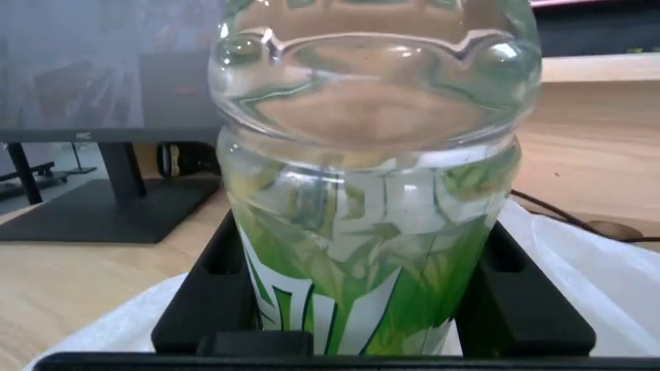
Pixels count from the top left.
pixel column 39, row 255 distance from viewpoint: 38 cm
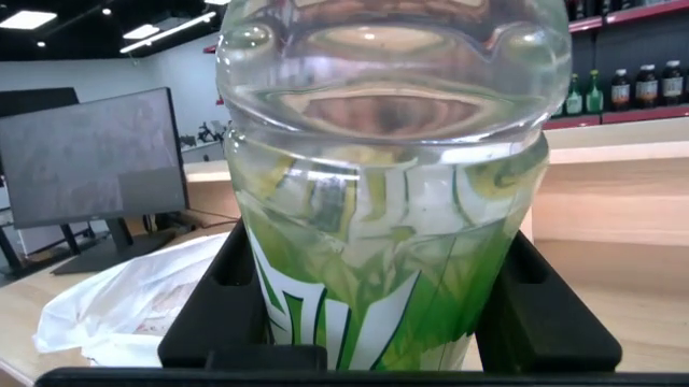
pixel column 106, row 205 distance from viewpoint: 86 cm
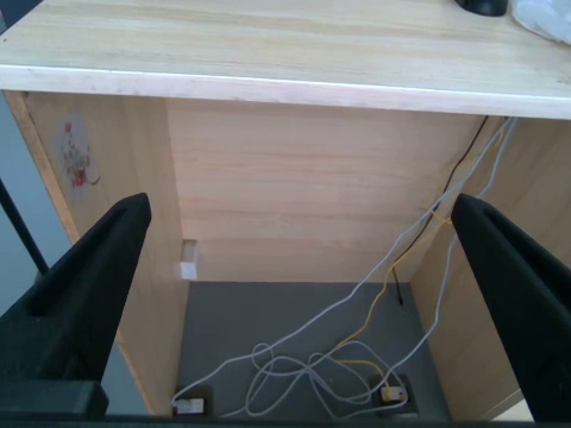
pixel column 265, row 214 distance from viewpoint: 107 cm
